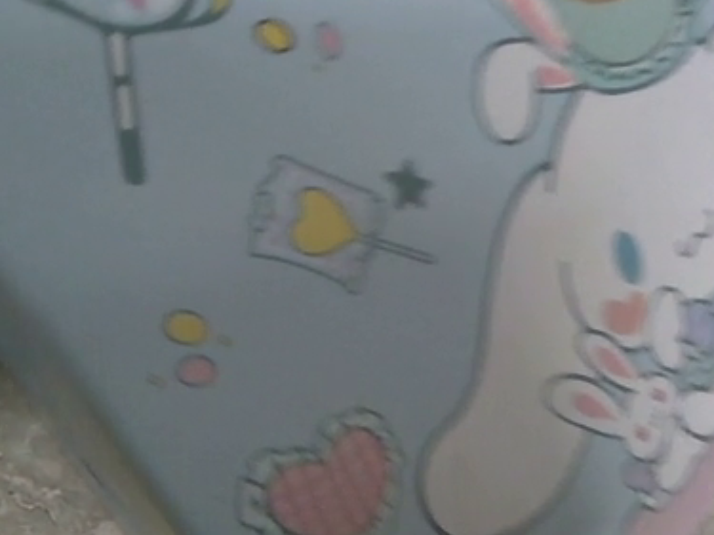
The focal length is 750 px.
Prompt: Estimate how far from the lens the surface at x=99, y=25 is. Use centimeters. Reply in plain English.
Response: It's roughly 7.0 cm from the lens.

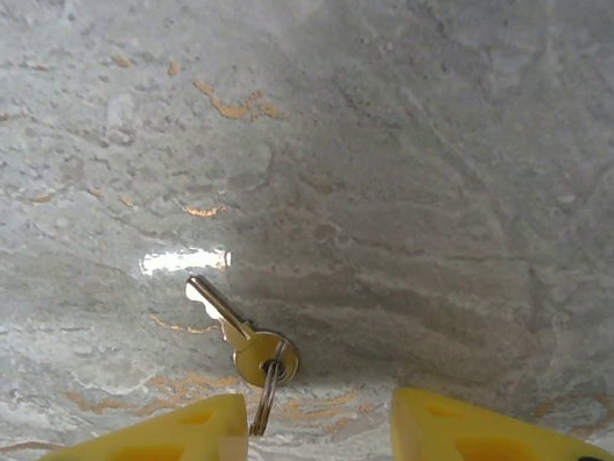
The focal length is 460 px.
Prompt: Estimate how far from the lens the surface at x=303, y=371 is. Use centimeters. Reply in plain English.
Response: It's roughly 9.8 cm from the lens.

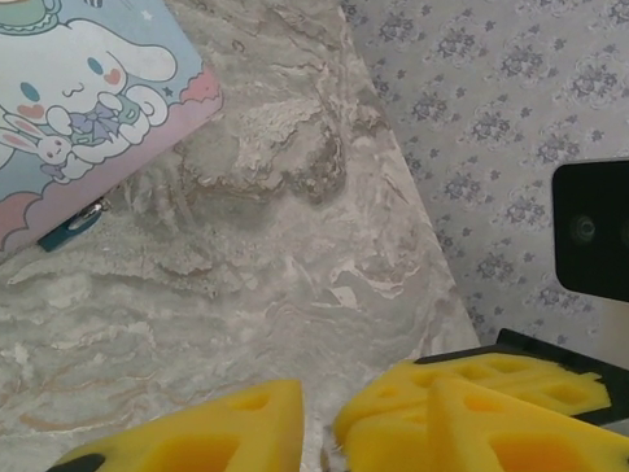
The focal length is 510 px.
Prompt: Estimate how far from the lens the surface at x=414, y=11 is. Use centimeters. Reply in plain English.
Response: It's roughly 61.3 cm from the lens.

